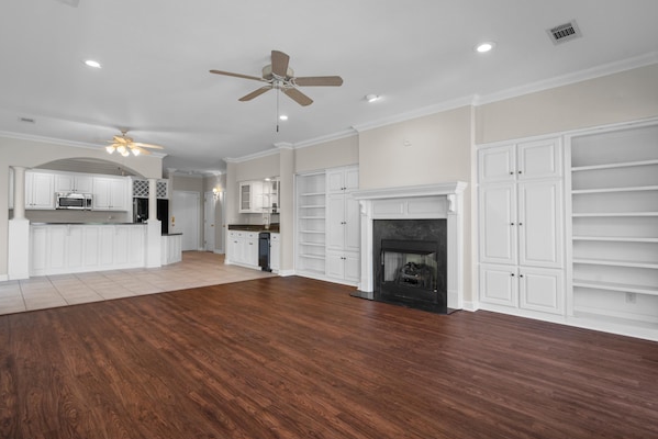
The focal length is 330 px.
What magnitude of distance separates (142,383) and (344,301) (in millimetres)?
2938

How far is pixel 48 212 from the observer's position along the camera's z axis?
8444mm

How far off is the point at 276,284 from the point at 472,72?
179 inches

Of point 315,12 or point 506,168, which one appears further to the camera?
point 506,168

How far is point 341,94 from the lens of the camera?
430 cm

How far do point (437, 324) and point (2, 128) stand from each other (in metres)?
8.00

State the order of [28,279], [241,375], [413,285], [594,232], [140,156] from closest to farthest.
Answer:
[241,375], [594,232], [413,285], [28,279], [140,156]

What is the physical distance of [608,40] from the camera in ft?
9.71

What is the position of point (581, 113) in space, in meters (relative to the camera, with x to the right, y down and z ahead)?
(2.81, -1.18, 3.64)

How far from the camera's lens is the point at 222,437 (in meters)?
1.84

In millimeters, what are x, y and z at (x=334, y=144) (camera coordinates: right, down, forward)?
(108, -1437, 6319)

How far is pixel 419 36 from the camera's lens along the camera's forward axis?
292 centimetres

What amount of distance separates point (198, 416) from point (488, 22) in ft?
11.7

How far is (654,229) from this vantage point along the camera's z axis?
3.48m

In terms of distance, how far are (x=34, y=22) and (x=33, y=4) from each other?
28cm

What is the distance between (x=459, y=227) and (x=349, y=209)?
86.6 inches

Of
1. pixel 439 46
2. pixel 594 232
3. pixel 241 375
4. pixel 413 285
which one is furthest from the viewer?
pixel 413 285

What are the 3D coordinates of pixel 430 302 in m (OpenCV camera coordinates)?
(1.39, 1.14, 4.55)

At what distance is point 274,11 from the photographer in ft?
8.44

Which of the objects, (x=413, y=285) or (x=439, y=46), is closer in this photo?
(x=439, y=46)

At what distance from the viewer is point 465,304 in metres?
4.39

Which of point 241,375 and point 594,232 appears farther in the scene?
point 594,232

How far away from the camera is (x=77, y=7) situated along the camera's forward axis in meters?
2.57
